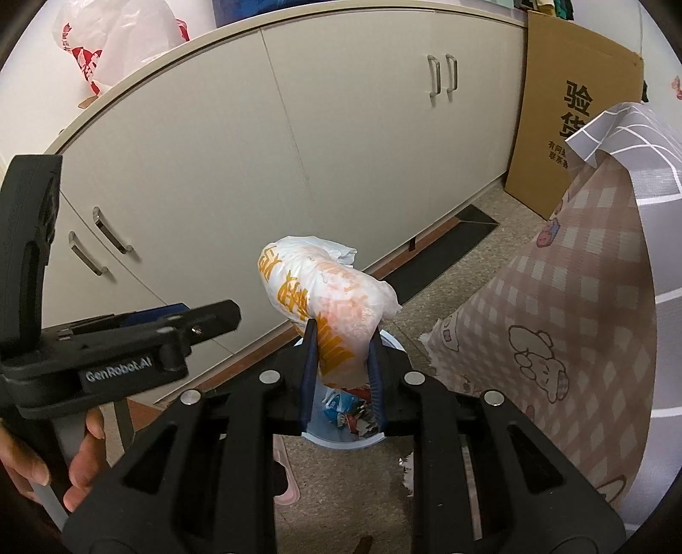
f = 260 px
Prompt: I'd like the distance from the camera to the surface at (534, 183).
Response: around 32.9 inches

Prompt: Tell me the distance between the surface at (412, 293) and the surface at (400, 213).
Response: around 10.1 inches

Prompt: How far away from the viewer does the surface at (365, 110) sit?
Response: around 17.4 inches

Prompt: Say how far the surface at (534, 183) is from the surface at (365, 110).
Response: around 33.3 inches

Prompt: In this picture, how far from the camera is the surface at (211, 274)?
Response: around 19.0 inches

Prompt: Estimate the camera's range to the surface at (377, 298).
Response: around 4.4 inches

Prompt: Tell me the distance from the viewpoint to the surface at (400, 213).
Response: around 28.3 inches

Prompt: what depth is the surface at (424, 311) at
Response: around 29.8 inches

